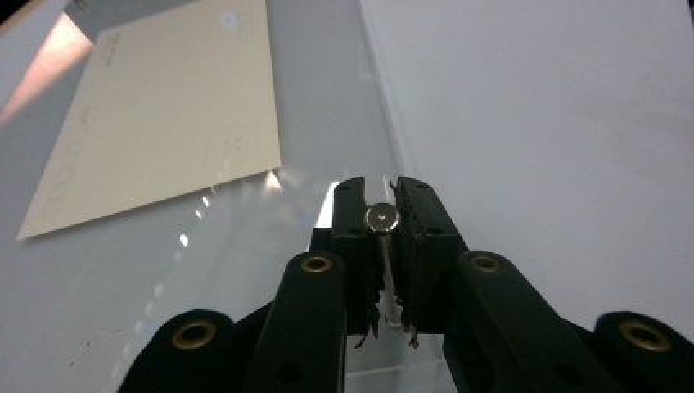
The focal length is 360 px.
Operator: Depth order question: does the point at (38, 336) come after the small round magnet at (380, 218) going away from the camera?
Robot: Yes.
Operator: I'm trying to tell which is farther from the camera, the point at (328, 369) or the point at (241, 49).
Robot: point at (241, 49)
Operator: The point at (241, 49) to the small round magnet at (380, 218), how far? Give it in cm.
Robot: 19.8
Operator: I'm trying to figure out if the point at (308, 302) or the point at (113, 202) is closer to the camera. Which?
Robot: point at (308, 302)
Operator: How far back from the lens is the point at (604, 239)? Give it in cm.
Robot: 12.6
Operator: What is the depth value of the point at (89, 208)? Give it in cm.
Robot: 18.7
